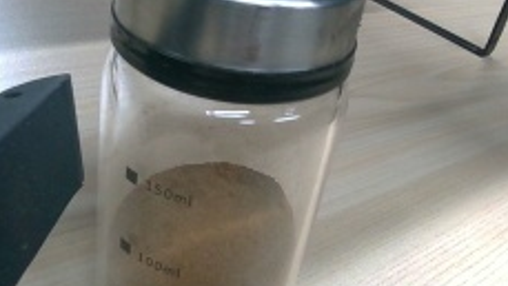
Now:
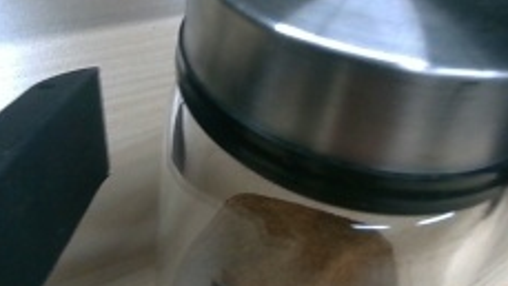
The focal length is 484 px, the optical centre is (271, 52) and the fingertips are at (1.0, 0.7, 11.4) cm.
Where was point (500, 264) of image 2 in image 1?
[403, 232]
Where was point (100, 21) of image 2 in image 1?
[78, 37]
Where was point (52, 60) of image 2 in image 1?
[32, 67]
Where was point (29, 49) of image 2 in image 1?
[13, 58]
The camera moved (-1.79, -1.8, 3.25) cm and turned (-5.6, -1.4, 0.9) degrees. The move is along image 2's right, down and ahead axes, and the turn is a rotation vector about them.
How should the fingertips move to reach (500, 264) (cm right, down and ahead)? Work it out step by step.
Same point in image 1: (403, 232)
Lens distortion: small
Corrected for the turn = (403, 232) rotated by (5.6, 1.4, -0.9) degrees = (414, 179)
Shift in x = 414 - 500 = -86 px
Pixels from centre = 414 - 271 = 143 px
Depth = (focal length · move right - pixels from centre · move ahead) / shift = (484 · (-1.79) - 143 · 3.25) / (-86) = (-866.36 - 464.75) / (-86) = -1331.11 / (-86) = 15.5 cm
Right of the camera = (x - centre x) · depth / focal length = (500 - 271) · 15.5 / 484 = 7.3 cm
Down from the camera = (y - centre y) · depth / focal length = (264 - 52) · 15.5 / 484 = 6.8 cm
From the fingertips = (right, down, depth) - fingertips = (7.3, 6.8, 15.5) - (1.0, 0.7, 11.4) = (6.3, 6.1, 4.1) cm
Between the fingers? no
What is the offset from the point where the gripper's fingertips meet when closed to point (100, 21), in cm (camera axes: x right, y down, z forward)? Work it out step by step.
Same point in image 1: (78, 37)
Lens distortion: small
Corrected for the turn = (78, 37) rotated by (5.6, 1.4, -0.9) degrees = (90, -7)
Shift in y = -7 - 21 = -28 px
Pixels from centre = -7 - 52 = -59 px
Depth = (focal length · move down - pixels from centre · move ahead) / shift = (484 · (-1.8) - (-59) · 3.25) / (-28) = (-871.2 - (-191.75)) / (-28) = -679.45 / (-28) = 24.3 cm
Right of the camera = (x - centre x) · depth / focal length = (100 - 271) · 24.3 / 484 = -8.6 cm
Down from the camera = (y - centre y) · depth / focal length = (21 - 52) · 24.3 / 484 = -1.6 cm
From the fingertips = (right, down, depth) - fingertips = (-8.6, -1.6, 24.3) - (1.0, 0.7, 11.4) = (-9.6, -2.3, 12.9) cm
Between the fingers? no
